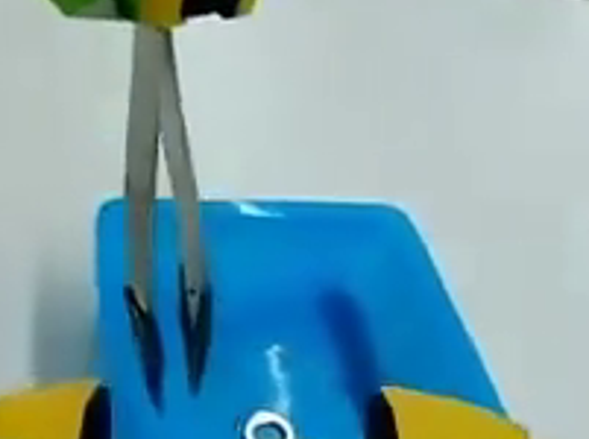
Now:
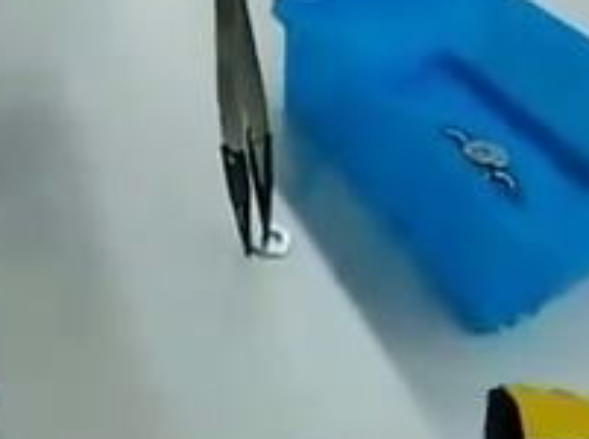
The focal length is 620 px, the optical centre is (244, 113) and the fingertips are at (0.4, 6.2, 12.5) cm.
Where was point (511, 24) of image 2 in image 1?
[409, 282]
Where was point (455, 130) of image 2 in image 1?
[278, 422]
